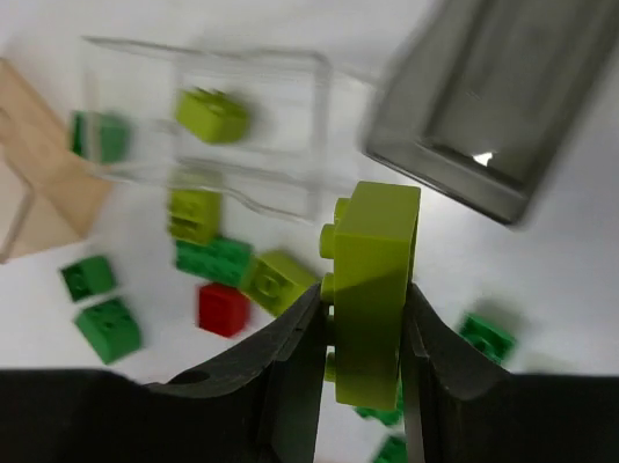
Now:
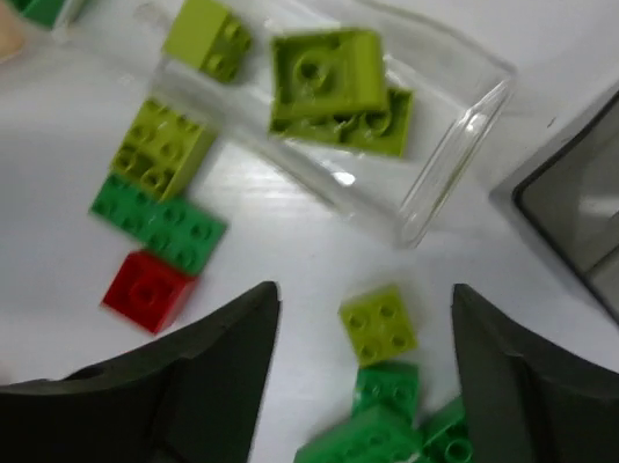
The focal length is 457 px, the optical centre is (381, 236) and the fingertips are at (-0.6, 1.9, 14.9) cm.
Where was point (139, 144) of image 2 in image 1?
[174, 215]
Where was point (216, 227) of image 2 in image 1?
[242, 250]
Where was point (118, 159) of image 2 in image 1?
[171, 227]
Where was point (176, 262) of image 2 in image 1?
[229, 282]
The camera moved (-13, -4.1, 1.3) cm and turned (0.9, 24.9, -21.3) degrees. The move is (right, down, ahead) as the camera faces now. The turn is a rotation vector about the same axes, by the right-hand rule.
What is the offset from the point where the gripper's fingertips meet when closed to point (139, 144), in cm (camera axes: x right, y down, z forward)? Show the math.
In image 1: (174, 215)
Lens distortion: small
Without the rotation = (174, 215) rotated by (-0.9, -24.9, 21.3) degrees = (-108, 68)
Parallax in x = -108 - 139 = -247 px
Pixels from centre = -108 - 381 = -489 px
Depth = (focal length * move right - pixels from centre * move ahead) / parallax = (457 * (-13) - (-489) * 1.3) / (-247) = (-5941 - (-635.7)) / (-247) = -5305.3 / (-247) = 21.5 cm
Right of the camera = (x - centre x) * depth / focal length = (139 - 381) * 21.5 / 457 = -11.4 cm
Down from the camera = (y - centre y) * depth / focal length = (144 - 236) * 21.5 / 457 = -4.3 cm
Offset = (right, down, depth) - fingertips = (-11.4, -4.3, 21.5) - (-0.6, 1.9, 14.9) = (-10.8, -6.2, 6.6) cm
Between the fingers? no
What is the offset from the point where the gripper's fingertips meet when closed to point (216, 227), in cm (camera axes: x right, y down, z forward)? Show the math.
In image 1: (242, 250)
Lens distortion: small
Without the rotation = (242, 250) rotated by (-0.9, -24.9, 21.3) degrees = (-17, 152)
Parallax in x = -17 - 216 = -233 px
Pixels from centre = -17 - 381 = -398 px
Depth = (focal length * move right - pixels from centre * move ahead) / parallax = (457 * (-13) - (-398) * 1.3) / (-233) = (-5941 - (-517.4)) / (-233) = -5423.6 / (-233) = 23.3 cm
Right of the camera = (x - centre x) * depth / focal length = (216 - 381) * 23.3 / 457 = -8.4 cm
Down from the camera = (y - centre y) * depth / focal length = (227 - 236) * 23.3 / 457 = -0.5 cm
Offset = (right, down, depth) - fingertips = (-8.4, -0.5, 23.3) - (-0.6, 1.9, 14.9) = (-7.8, -2.4, 8.4) cm
Between the fingers? no
